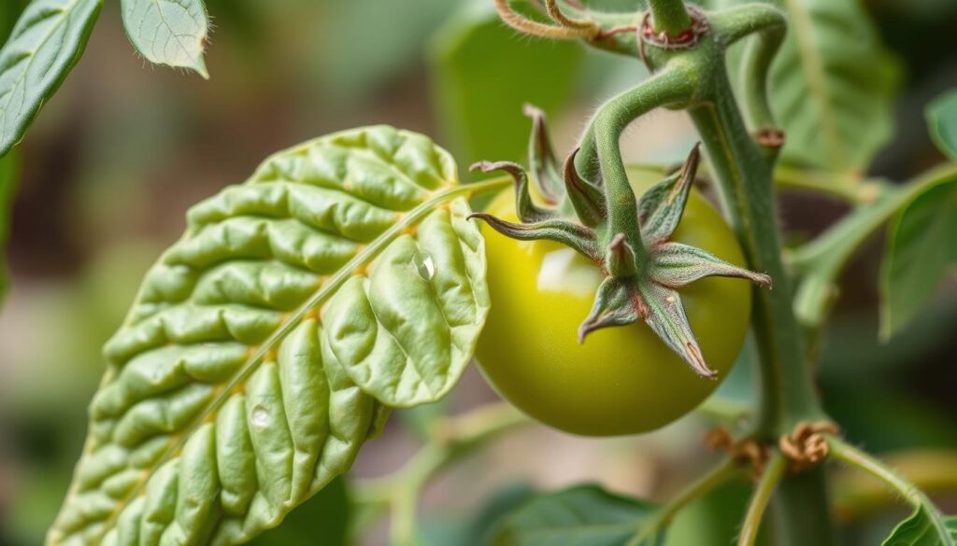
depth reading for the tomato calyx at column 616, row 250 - 317 millimeters
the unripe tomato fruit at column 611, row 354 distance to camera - 330 millimeters
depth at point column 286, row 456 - 335 millimeters
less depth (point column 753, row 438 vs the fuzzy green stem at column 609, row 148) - The fuzzy green stem at column 609, row 148
